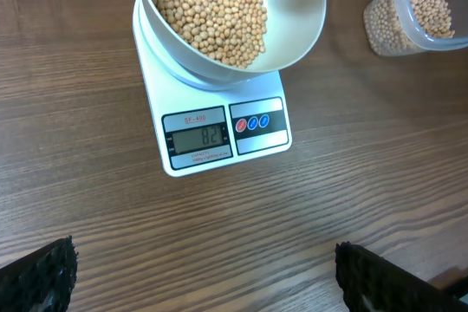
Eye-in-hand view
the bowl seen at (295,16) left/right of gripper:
right
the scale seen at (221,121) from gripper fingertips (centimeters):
21.1
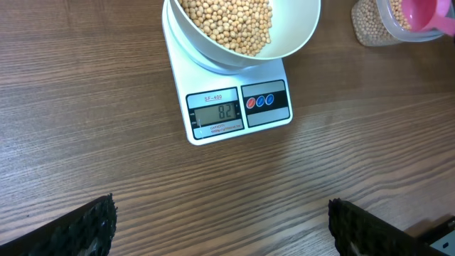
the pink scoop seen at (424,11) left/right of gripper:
right
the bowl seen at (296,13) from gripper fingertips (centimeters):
26.4
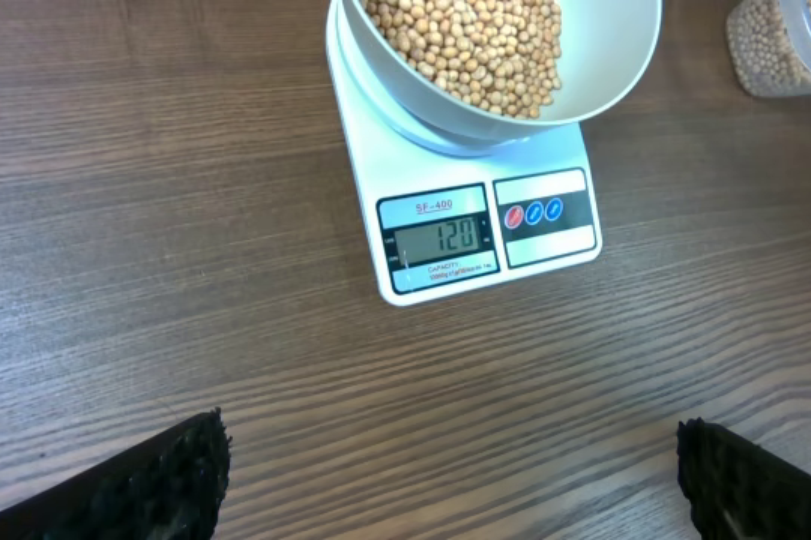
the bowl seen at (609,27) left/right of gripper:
right
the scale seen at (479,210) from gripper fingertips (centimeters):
21.1
